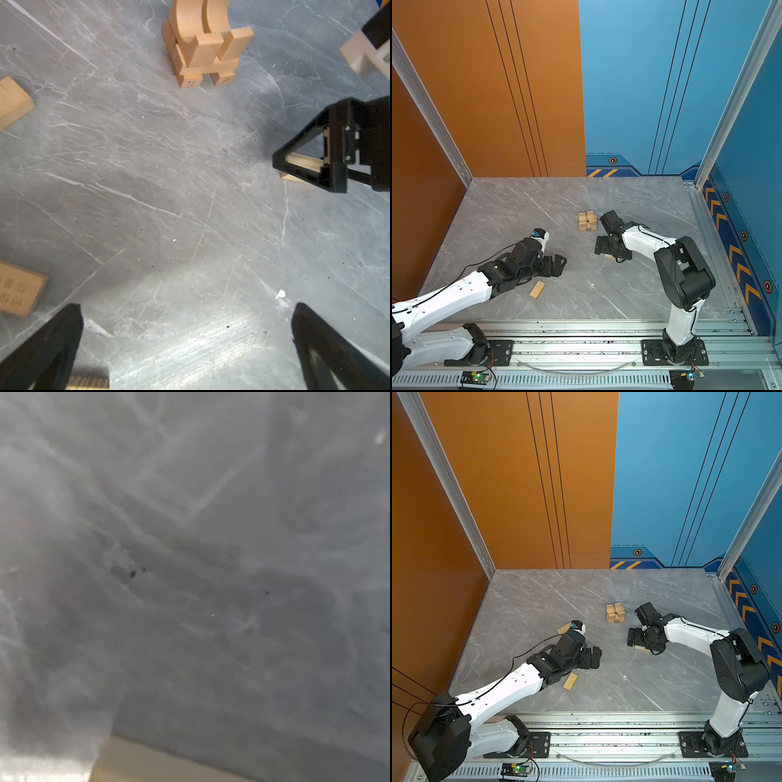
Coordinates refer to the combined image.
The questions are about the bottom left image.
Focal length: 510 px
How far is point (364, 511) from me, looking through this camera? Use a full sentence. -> The distance between the lens and point (364, 511) is 9.5 cm.
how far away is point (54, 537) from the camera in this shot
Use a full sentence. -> The distance from the camera to point (54, 537) is 10.2 cm.
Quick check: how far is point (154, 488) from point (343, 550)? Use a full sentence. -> The direct distance between point (154, 488) and point (343, 550) works out to 3.7 cm.
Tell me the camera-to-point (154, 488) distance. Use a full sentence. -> Point (154, 488) lies at roughly 9.8 cm from the camera.
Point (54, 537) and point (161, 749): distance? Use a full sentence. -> distance from point (54, 537) to point (161, 749) is roughly 4.7 cm
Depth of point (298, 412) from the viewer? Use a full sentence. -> The estimated depth of point (298, 412) from the camera is 9.2 cm.
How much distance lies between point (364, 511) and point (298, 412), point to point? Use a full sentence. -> The distance of point (364, 511) from point (298, 412) is about 2.1 cm.
